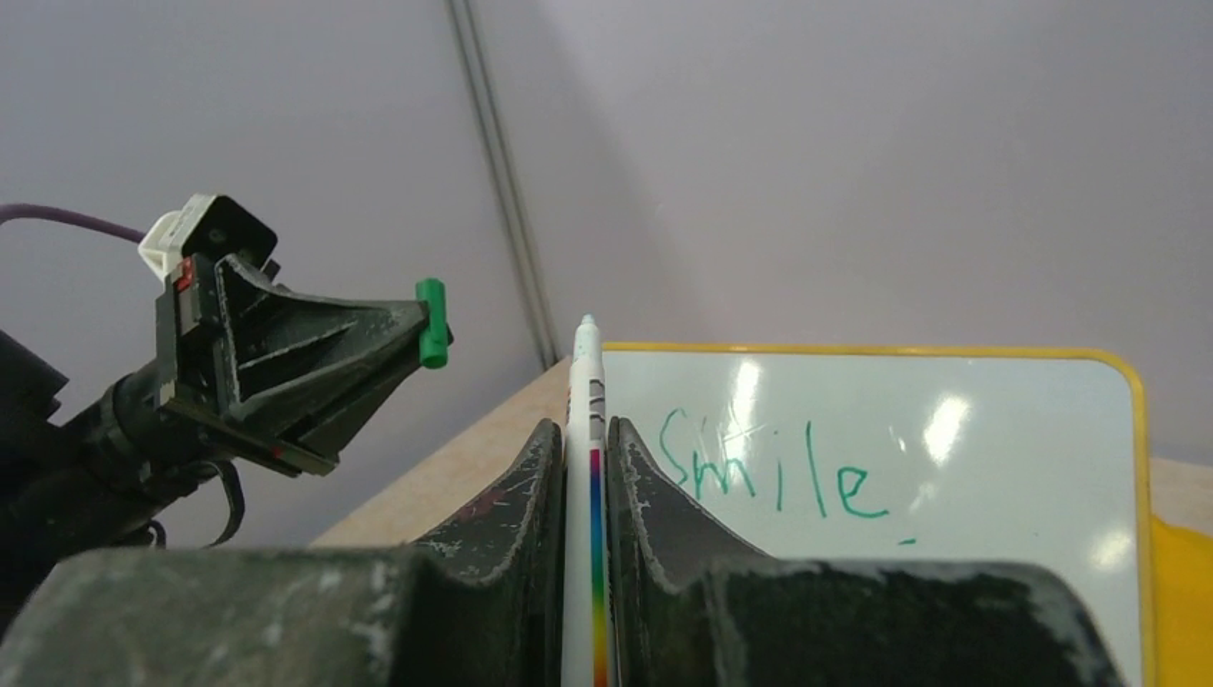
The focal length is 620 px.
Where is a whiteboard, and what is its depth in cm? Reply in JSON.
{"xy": [886, 454], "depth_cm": 38.0}
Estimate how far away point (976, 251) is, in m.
0.619
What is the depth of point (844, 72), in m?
0.619
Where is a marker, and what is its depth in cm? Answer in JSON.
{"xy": [587, 651], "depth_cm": 9.5}
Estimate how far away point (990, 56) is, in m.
0.544
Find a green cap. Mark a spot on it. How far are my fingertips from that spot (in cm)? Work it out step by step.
Where the fingertips would meet: at (590, 433), depth ≈ 14.9 cm
Green cap: at (431, 289), depth ≈ 25.7 cm
Ahead = object depth - fingertip depth = 25.7 - 14.9 = 10.8 cm
Right of the fingertips ≈ -6.9 cm
Down from the fingertips ≈ -4.4 cm
Total distance = √(ahead² + right² + down²) = √(10.8² + (-6.9)² + (-4.4)²) = 13.6 cm
